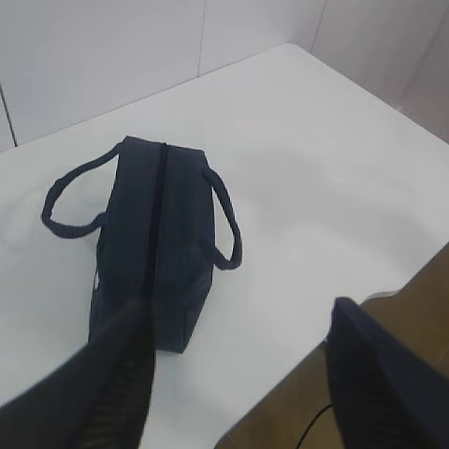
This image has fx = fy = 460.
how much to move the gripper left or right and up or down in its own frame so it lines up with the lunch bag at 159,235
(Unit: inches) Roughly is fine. Left: 3 inches, then down: 5 inches.
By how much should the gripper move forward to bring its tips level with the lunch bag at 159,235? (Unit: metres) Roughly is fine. 0.35 metres.
